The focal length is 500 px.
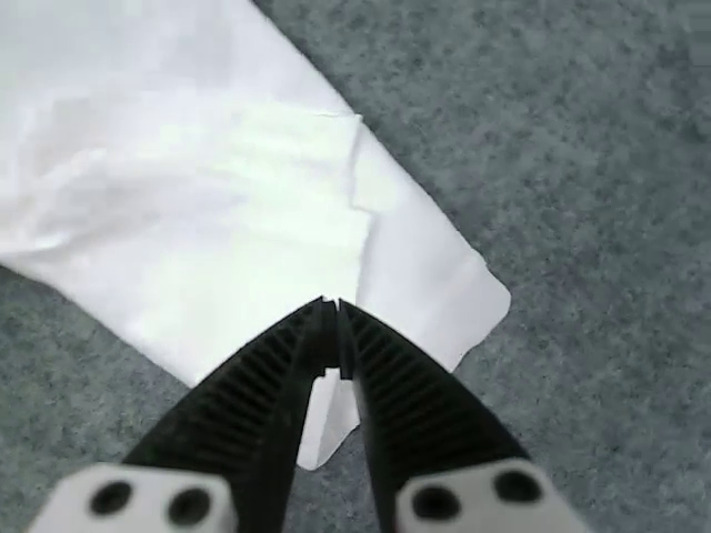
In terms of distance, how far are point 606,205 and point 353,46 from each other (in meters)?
0.122

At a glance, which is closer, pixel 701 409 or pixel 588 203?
pixel 588 203

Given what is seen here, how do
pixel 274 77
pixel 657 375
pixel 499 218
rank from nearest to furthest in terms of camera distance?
1. pixel 274 77
2. pixel 499 218
3. pixel 657 375

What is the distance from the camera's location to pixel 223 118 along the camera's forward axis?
0.185 m

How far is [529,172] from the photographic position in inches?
8.03

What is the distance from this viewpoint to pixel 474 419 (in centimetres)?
9.0

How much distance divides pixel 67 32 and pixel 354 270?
0.435 ft

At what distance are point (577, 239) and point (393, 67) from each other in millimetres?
104

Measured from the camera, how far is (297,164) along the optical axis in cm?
19.2

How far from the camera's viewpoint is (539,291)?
21.7 cm

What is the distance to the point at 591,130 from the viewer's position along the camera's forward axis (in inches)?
8.00

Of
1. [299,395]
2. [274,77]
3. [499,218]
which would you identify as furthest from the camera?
[499,218]

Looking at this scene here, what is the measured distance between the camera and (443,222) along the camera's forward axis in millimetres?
204

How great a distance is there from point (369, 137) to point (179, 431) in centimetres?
13.5

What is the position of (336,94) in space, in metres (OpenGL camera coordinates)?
(-0.005, 0.061, -0.188)

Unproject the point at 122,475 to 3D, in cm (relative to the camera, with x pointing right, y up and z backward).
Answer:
(-3.4, -3.3, -7.6)

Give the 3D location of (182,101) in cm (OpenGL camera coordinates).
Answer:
(-6.0, 5.7, -18.3)

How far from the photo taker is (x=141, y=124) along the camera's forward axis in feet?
0.600

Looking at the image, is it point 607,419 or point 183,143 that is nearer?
point 183,143

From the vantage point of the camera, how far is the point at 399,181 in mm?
198

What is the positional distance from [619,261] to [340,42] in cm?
14.8

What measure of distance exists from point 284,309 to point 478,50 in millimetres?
125

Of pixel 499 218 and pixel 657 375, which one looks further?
pixel 657 375
